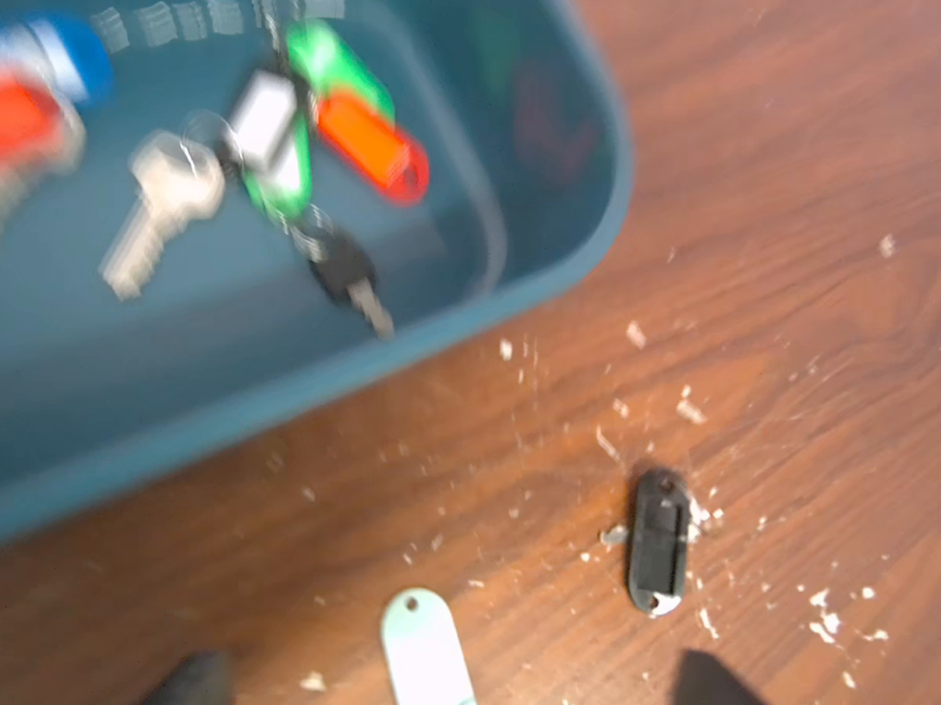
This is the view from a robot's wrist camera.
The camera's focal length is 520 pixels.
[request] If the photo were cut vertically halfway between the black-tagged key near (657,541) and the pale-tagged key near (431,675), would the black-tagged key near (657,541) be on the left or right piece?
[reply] right
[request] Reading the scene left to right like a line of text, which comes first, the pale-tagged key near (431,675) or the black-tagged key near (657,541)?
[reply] the pale-tagged key
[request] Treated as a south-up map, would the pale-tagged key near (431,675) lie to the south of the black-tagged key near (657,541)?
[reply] no
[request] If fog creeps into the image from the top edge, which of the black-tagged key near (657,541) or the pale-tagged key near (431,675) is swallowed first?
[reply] the black-tagged key
